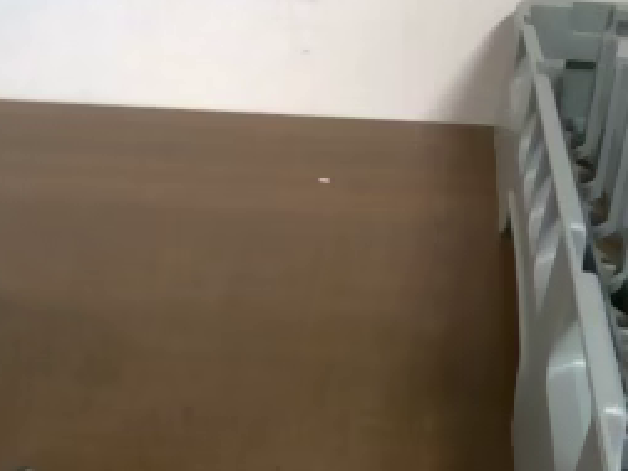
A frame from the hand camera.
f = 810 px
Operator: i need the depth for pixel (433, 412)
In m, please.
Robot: Pixel (433, 412) sits about 0.349 m away.
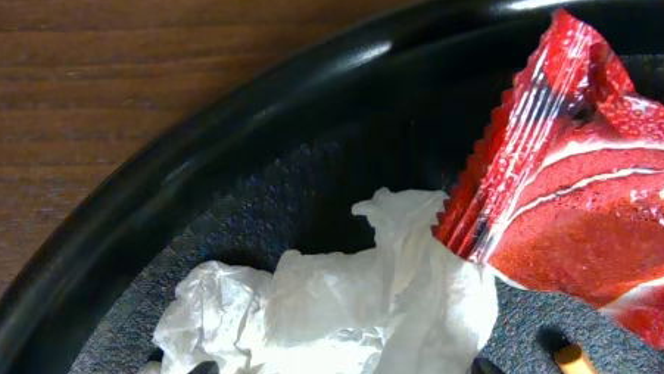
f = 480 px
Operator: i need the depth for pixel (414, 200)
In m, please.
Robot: Pixel (414, 200) sits about 0.101 m away.
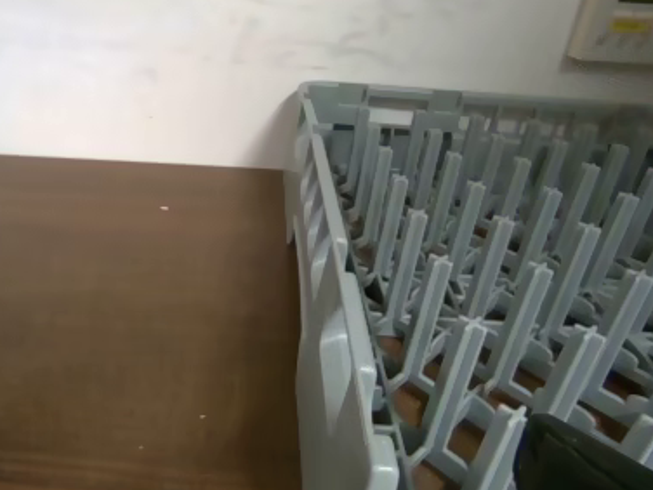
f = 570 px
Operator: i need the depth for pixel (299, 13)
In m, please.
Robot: Pixel (299, 13) sits about 0.540 m away.
